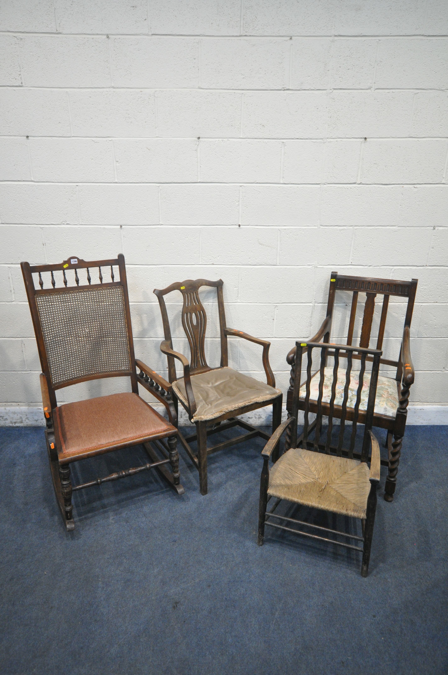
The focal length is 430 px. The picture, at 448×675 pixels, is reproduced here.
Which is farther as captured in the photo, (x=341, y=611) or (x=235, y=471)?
(x=235, y=471)

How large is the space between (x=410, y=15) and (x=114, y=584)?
10.0ft

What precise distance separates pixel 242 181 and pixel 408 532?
2.02 meters

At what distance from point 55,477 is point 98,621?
841 millimetres

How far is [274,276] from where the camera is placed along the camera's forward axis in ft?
8.71

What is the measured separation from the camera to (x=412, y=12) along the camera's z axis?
221cm

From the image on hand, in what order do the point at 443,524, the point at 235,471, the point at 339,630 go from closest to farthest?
the point at 339,630
the point at 443,524
the point at 235,471

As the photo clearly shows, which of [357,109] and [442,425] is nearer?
[357,109]

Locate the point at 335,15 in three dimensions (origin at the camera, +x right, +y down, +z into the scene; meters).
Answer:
(0.57, -1.66, 2.22)

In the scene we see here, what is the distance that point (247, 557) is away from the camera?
1.91 meters

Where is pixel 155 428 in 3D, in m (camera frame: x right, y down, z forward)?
(-0.33, 0.44, 2.11)

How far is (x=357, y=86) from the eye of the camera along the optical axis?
233 centimetres

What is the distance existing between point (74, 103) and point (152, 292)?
1.10 meters

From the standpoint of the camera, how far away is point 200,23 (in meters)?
2.22

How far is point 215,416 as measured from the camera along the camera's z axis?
7.11 ft

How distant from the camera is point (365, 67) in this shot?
2303 millimetres

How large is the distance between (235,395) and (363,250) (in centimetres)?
118

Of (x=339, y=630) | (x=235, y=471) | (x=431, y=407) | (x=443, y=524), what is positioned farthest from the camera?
(x=431, y=407)

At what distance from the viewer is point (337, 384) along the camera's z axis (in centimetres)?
236

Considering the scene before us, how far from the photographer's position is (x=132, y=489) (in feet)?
7.67

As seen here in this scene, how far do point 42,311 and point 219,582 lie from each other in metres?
1.50

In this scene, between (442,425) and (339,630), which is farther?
(442,425)

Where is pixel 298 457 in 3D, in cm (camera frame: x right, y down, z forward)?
(36, 57, 206)
